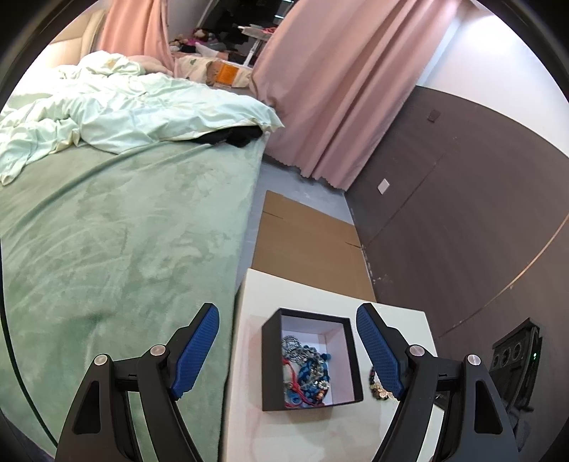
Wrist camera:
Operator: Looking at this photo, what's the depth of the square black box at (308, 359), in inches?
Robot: Maybe 10.0in.
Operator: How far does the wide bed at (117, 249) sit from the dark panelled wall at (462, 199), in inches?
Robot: About 44.9in apart.
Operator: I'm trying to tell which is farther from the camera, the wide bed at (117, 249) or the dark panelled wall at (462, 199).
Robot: It would be the dark panelled wall.
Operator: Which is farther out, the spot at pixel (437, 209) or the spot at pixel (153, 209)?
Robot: The spot at pixel (437, 209) is the more distant one.
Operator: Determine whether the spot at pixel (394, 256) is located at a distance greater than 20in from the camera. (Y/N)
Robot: Y
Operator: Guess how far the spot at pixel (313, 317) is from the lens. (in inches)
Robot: That's 10.3in.
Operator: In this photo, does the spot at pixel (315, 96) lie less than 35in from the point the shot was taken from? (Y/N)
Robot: N
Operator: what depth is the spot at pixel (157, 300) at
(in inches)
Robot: The camera is 9.2in from the spot at pixel (157, 300).
